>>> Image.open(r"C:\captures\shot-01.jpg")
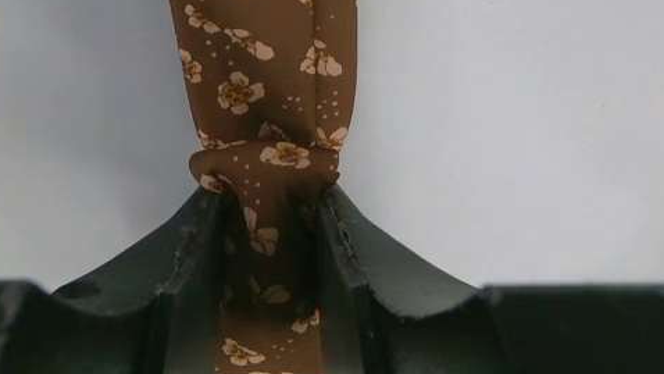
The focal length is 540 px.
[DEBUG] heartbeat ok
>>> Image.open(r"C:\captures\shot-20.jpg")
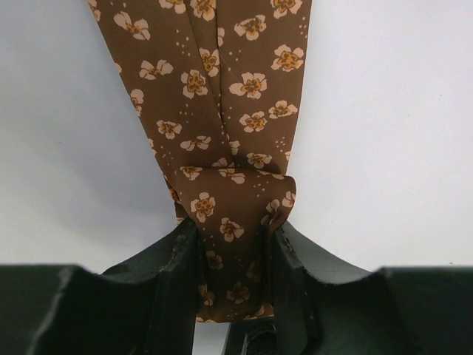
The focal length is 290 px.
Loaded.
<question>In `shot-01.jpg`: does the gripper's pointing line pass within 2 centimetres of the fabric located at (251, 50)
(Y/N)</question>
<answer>N</answer>
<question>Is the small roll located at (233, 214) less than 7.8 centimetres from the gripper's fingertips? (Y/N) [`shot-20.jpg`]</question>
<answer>Y</answer>
